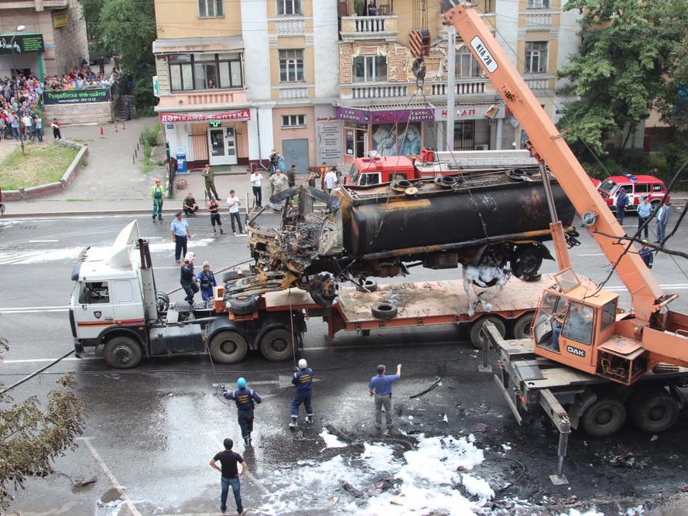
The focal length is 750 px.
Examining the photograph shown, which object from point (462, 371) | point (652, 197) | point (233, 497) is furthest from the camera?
point (652, 197)

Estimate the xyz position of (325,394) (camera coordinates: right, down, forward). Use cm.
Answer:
(-34, 253, 1396)

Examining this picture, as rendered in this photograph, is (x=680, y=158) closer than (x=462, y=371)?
No

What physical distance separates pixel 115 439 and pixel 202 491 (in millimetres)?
2261

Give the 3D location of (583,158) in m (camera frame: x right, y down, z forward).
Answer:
(10.04, -4.18, 31.52)

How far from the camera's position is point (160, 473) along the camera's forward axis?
11649 mm

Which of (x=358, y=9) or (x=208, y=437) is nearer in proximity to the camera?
(x=208, y=437)

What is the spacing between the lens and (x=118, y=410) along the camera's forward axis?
1359 cm

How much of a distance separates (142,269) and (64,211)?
46.1 feet

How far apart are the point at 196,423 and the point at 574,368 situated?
643cm

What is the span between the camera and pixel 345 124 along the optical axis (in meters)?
33.8

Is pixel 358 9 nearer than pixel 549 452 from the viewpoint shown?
No

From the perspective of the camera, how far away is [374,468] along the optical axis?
11568 millimetres

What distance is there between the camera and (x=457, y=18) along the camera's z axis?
14527mm

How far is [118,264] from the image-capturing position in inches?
582

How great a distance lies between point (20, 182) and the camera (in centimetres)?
2990

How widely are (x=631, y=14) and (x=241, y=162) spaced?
56.5ft

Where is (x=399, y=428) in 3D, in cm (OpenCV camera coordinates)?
(94, 289, 1272)

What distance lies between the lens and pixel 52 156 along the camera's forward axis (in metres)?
33.2

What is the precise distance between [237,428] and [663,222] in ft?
46.0

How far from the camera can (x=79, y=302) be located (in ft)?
48.3

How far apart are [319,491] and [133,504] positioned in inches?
106

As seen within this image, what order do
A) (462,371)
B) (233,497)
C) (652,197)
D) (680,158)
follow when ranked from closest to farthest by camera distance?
(233,497)
(462,371)
(652,197)
(680,158)
